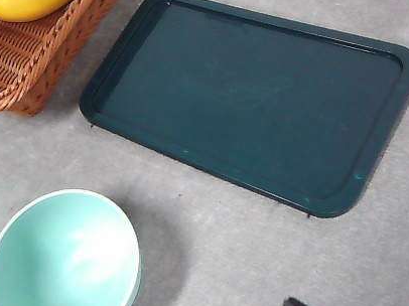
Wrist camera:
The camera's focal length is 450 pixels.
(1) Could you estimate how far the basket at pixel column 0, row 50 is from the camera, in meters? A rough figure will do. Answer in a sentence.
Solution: The distance from the camera to the basket at pixel column 0, row 50 is 0.50 m.
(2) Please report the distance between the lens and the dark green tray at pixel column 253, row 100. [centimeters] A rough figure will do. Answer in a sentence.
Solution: In camera coordinates, the dark green tray at pixel column 253, row 100 has a depth of 40 cm.
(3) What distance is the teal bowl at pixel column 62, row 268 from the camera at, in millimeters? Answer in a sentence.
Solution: Measured from the camera, the teal bowl at pixel column 62, row 268 is 390 mm away.
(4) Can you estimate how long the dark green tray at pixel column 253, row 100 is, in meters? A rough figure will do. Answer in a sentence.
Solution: The estimated length of the dark green tray at pixel column 253, row 100 is 0.27 m.
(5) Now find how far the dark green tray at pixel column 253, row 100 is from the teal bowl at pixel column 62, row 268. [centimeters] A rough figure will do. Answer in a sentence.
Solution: The segment joining the teal bowl at pixel column 62, row 268 and the dark green tray at pixel column 253, row 100 has a length of 22 cm.
